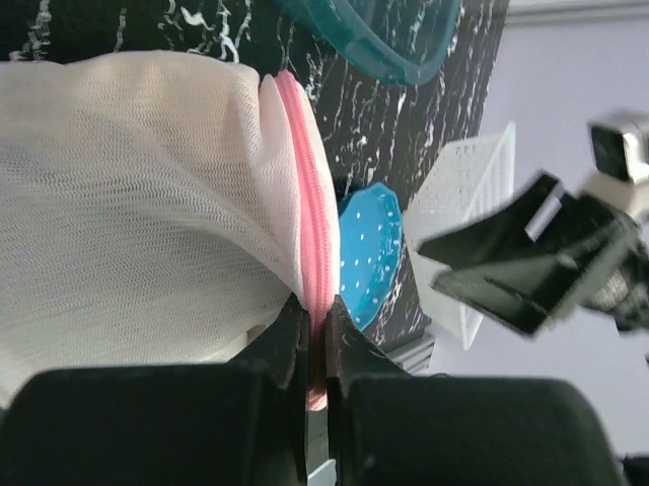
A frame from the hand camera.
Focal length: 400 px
Has the point at x=175, y=20 got more than 100 millimetres of space between it and the camera?
A. No
B. Yes
=> B
Range to the point at x=222, y=142?
A. 140 millimetres
B. 90 millimetres
=> A
Which of the point at x=17, y=70 and the point at x=526, y=81 is at the greater distance from the camera?
A. the point at x=17, y=70
B. the point at x=526, y=81
=> B
quick check: the point at x=286, y=269 or the point at x=358, y=45 closer to cam?
A. the point at x=286, y=269
B. the point at x=358, y=45
=> A
